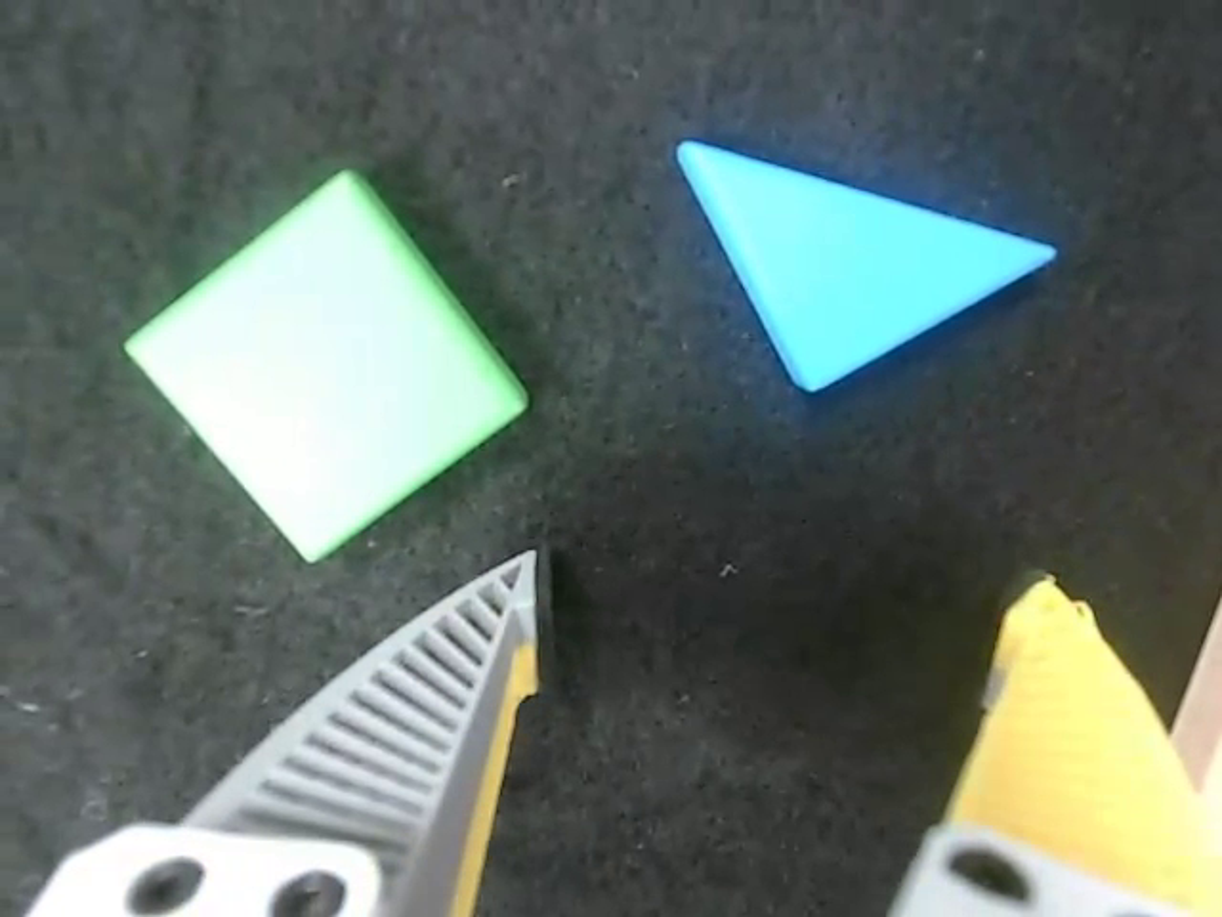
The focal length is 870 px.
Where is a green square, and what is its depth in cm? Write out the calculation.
Pixel: (323, 363)
Opposite edges: (236, 254), (418, 487)
Apparent size = √((418 − 236)² + (487 − 254)²) = 296 px
Actual size ≈ 3.5 cm
Distance = focal length × actual size / apparent size = 870 × 3.5 / 296 = 10.3 cm
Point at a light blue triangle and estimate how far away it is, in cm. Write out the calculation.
Pixel: (850, 258)
Opposite edges: (809, 392), (868, 193)
Apparent size = √((868 − 809)² + (392 − 193)²) = 208 px
Actual size ≈ 2.5 cm
Distance = focal length × actual size / apparent size = 870 × 2.5 / 208 = 10.5 cm
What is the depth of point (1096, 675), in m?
0.10
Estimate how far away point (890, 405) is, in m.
0.12
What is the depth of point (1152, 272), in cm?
11.5
